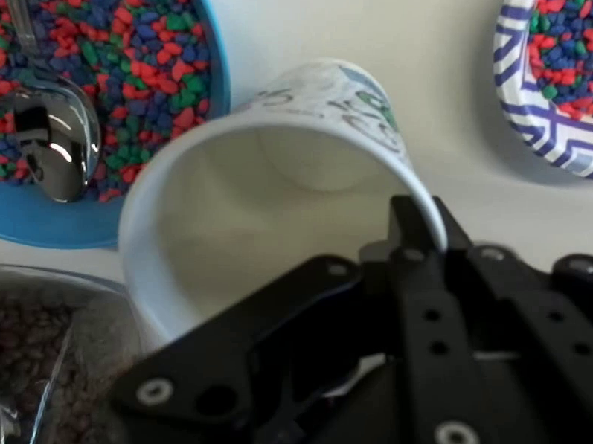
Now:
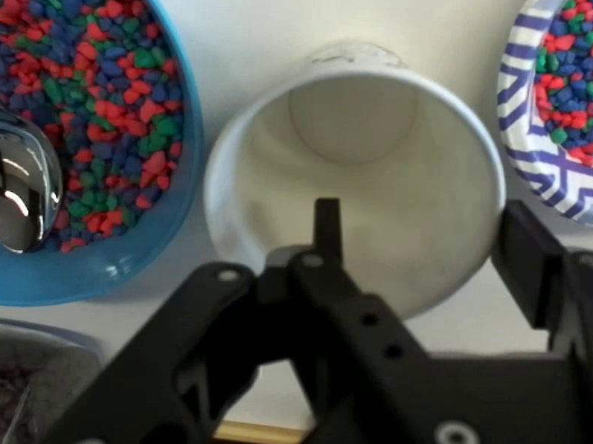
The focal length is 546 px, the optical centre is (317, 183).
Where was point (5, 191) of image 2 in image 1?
[51, 144]
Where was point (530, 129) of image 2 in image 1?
[523, 84]
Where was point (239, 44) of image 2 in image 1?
[258, 10]
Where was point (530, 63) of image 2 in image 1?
[524, 24]
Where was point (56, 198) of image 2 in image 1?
[95, 151]
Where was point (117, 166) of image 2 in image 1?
[150, 122]
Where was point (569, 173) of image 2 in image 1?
[558, 126]
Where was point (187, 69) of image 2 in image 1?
[216, 32]
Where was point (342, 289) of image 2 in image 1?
on the gripper
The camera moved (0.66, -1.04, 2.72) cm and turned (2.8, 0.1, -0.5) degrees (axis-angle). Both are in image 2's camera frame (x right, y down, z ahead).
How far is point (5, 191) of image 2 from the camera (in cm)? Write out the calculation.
Same point in image 1: (51, 144)
Lens distortion: small
Without the rotation = (51, 144) rotated by (-2.8, -0.1, 0.5) degrees = (51, 168)
Parallax in x = 51 − 5 = 46 px
Pixels from centre = 51 − 317 = -266 px
Depth = (focal length × move right − pixels from centre × move ahead) ÷ parallax = (546 × 0.66 − (-266) × 2.72) ÷ 46 = (360.36 − (-723.52)) ÷ 46 = 1083.88 ÷ 46 = 23.6 cm
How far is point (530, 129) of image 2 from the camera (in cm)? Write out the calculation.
Same point in image 1: (523, 84)
Lens distortion: small
Without the rotation = (523, 84) rotated by (-2.8, -0.1, 0.5) degrees = (521, 113)
Parallax in y = 113 − 129 = -16 px
Pixels from centre = 113 − 183 = -70 px
Depth = (focal length × move down − pixels from centre × move ahead) ÷ parallax = (546 × (-1.04) − (-70) × 2.72) ÷ (-16) = (-567.84 − (-190.4)) ÷ (-16) = -377.44 ÷ (-16) = 23.6 cm
